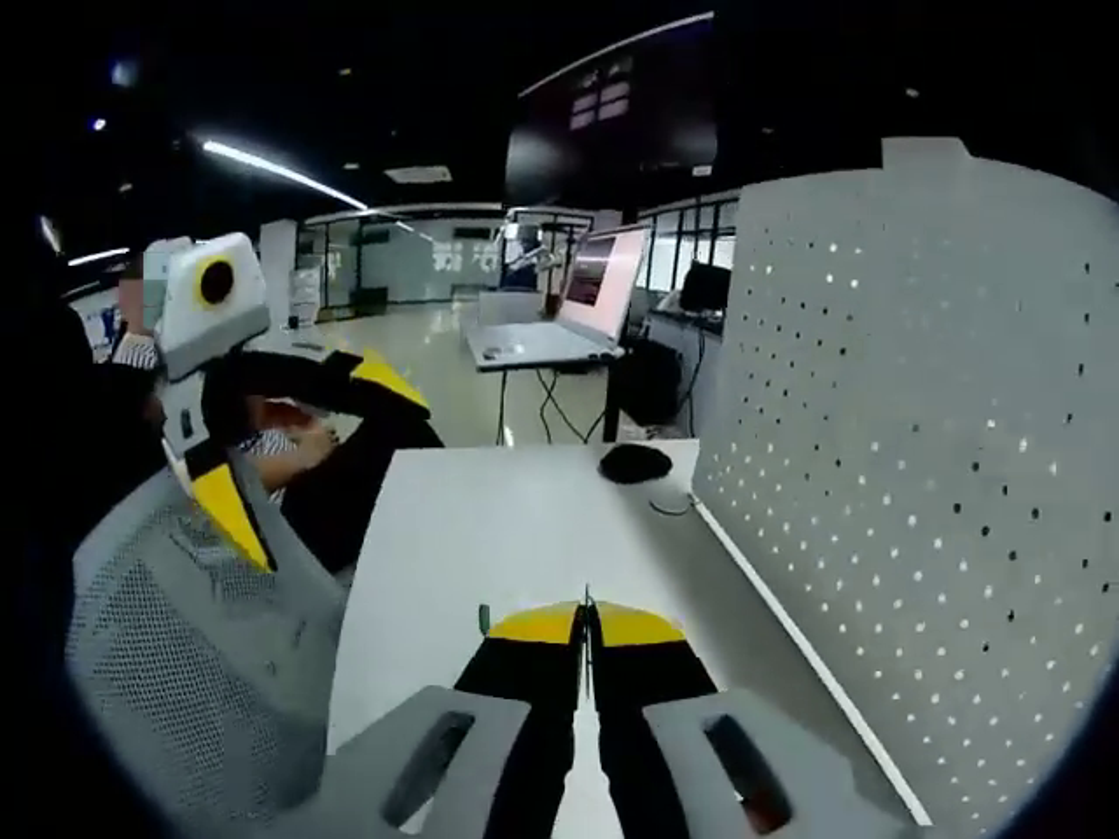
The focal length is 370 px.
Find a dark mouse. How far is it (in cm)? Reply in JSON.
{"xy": [626, 464], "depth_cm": 49.8}
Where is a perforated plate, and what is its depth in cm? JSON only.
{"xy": [857, 476], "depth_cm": 20.7}
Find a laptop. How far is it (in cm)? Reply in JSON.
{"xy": [584, 332], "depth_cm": 76.0}
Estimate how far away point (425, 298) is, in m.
5.106
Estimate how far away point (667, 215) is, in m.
4.738
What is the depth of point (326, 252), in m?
4.439
